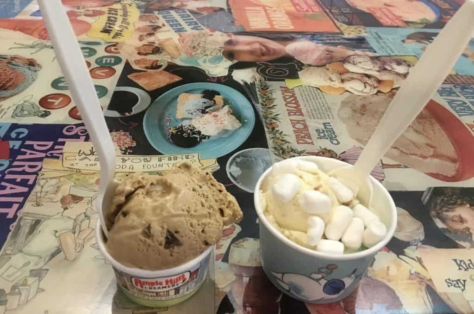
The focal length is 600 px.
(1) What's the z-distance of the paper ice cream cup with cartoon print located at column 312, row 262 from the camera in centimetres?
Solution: Approximately 33.4 cm.
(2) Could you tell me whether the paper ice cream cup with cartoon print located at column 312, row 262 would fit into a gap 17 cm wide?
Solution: yep
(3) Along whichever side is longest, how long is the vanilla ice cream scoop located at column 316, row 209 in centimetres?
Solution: Maybe 7.3 cm.
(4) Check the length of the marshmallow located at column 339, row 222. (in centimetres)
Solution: Best guess, 2.1 cm.
